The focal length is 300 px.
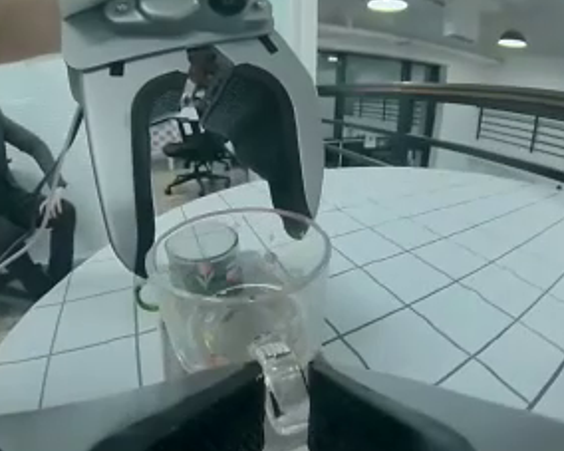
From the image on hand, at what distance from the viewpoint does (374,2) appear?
3148mm

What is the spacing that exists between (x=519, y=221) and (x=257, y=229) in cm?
42.3

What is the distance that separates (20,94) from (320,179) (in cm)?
190.9

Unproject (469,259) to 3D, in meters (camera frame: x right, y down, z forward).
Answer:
(0.201, 0.037, 0.289)

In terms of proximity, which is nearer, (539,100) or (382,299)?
(382,299)

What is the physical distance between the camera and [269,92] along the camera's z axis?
0.15 meters

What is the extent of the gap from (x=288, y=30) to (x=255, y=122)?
1.80 meters

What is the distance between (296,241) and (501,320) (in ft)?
0.63

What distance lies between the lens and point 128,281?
0.888 feet

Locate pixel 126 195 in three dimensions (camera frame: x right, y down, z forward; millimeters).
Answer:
(-64, -12, 115)

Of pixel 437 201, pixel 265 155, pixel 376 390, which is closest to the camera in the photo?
pixel 376 390

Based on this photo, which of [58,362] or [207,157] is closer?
[58,362]

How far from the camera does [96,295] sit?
0.820ft

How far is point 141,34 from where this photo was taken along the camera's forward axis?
0.367ft

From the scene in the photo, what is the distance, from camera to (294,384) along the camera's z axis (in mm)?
107

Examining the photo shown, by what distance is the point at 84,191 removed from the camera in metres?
1.56

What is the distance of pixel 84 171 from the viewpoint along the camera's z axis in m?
1.53

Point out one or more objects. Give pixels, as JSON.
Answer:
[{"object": "cup", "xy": [231, 295]}]
